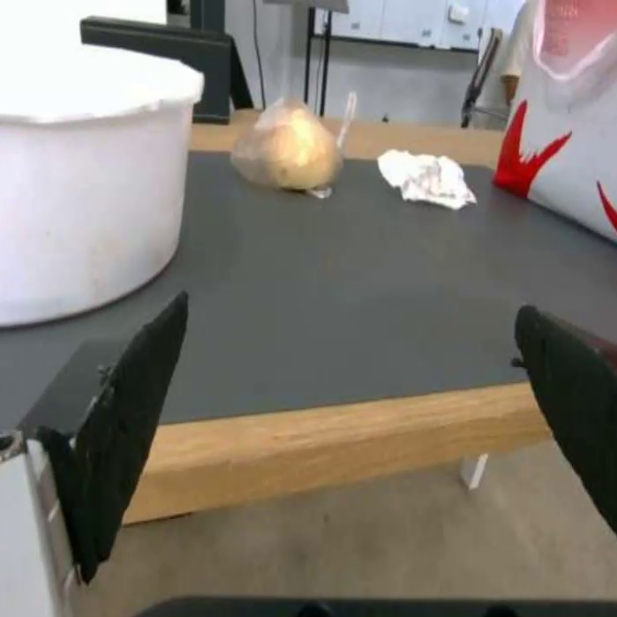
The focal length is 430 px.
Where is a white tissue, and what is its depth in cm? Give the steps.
Position in the image: (425, 177)
Edge pixels: (379, 169), (467, 186)
Size in pixels = √((467 − 379)² + (186 − 169)²) = 90 px
True size ≈ 10.5 cm
Distance from the camera = focal length × true size ÷ size in pixels = 430 × 10.5 ÷ 90 = 50.2 cm
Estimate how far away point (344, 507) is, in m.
1.181
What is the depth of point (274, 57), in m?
2.912
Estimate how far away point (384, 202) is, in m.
0.459
